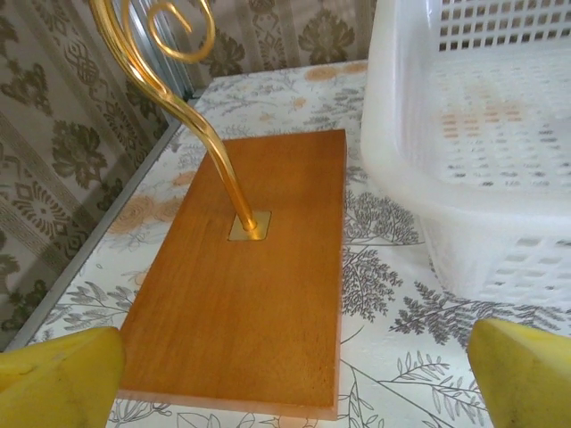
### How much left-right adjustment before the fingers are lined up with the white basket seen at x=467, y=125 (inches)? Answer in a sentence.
Lining my fingers up with the white basket takes a sideways move of 5.5 in to the right.

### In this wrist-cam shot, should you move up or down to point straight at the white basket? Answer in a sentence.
Going by the hand-eye camera, the hand must shift toward the white basket up.

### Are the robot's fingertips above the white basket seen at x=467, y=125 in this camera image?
No.

